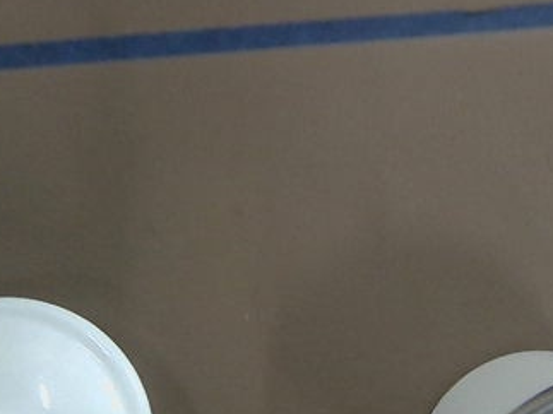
Looking through the camera, pixel x=9, y=243 is about 0.320 meters away.
From the viewpoint of this photo, pixel x=504, y=65 is 0.329 meters away.
The vector from pixel x=504, y=65 to pixel x=307, y=67 has a length of 0.082 meters.
